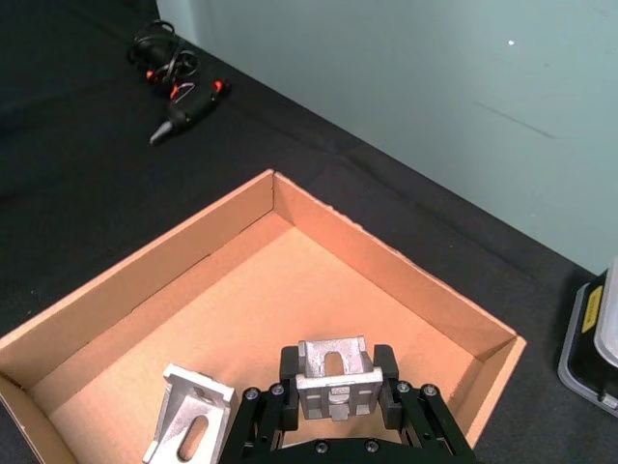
Q1. What's the depth of the spot at pixel (519, 87) in this frame (cm)? Return JSON.
A1. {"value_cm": 50.9}

Q2. I need to know which is nearer the camera, the spot at pixel (96, 420) or the spot at pixel (491, 158). Return JSON.
A2. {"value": "spot at pixel (96, 420)"}

Q3. How far back from the lens is the spot at pixel (461, 130) (cm)? Return JSON.
A3. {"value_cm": 59.9}

Q4. Tell me which of the spot at pixel (185, 151) and the spot at pixel (30, 292) sits nearer to the lens. Return JSON.
A4. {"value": "spot at pixel (30, 292)"}

Q5. Report the depth value at the spot at pixel (364, 296). (in cm) Return JSON.
A5. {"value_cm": 26.6}

